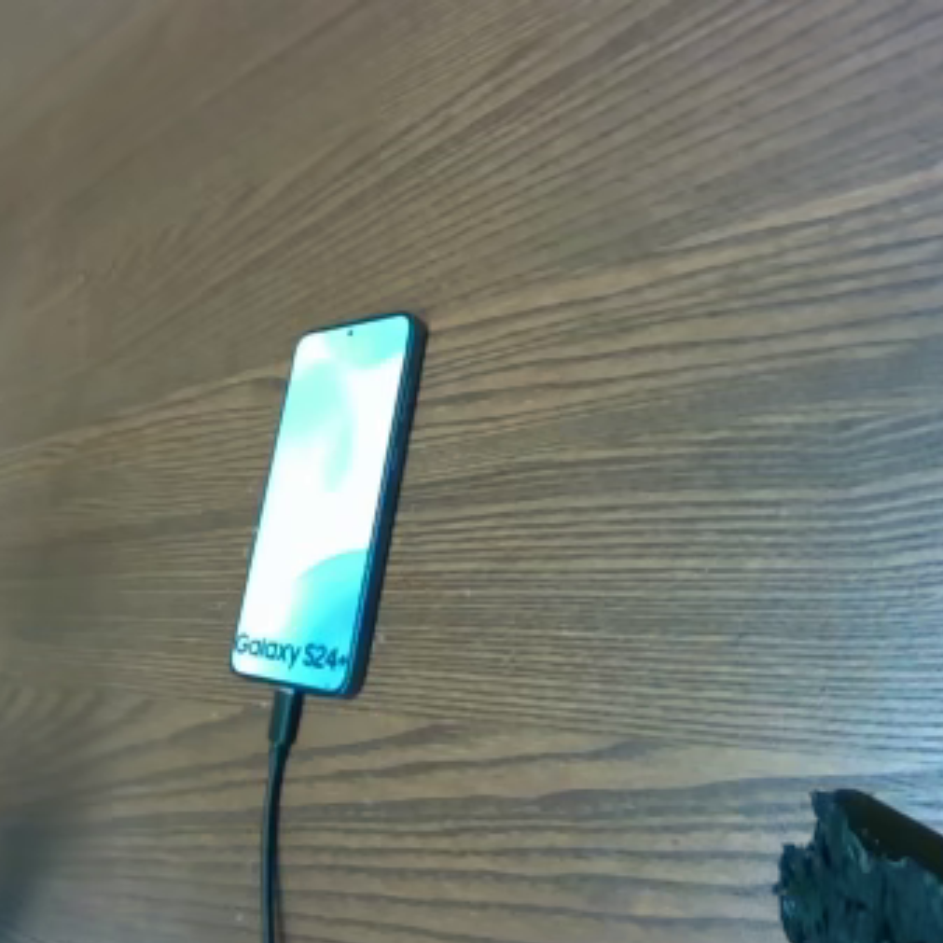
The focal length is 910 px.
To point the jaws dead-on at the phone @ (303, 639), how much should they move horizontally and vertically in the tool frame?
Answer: left by 1.1 inches, down by 5.2 inches
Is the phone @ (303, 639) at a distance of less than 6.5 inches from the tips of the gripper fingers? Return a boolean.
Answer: false
